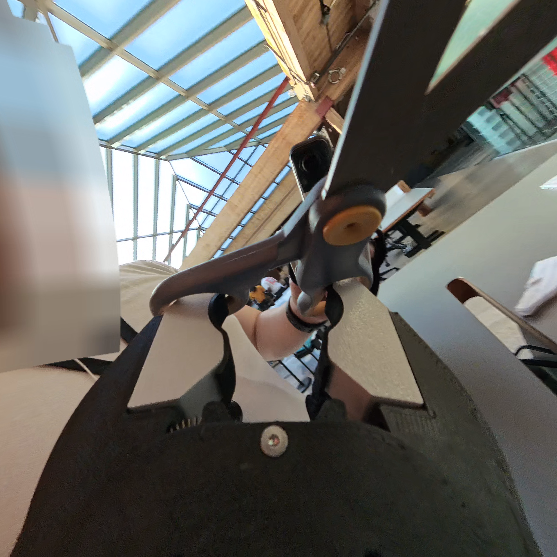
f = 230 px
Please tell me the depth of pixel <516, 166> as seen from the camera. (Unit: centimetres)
Depth: 319.0 centimetres.
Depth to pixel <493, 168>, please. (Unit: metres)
Depth: 3.797 metres.
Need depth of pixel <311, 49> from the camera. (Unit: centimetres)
Maybe 379.7 centimetres.
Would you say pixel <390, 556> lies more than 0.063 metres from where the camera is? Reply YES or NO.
NO
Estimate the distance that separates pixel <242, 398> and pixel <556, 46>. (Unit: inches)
roughly 160.6 inches
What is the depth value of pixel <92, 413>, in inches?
Pixel <92, 413> sits about 2.5 inches away.
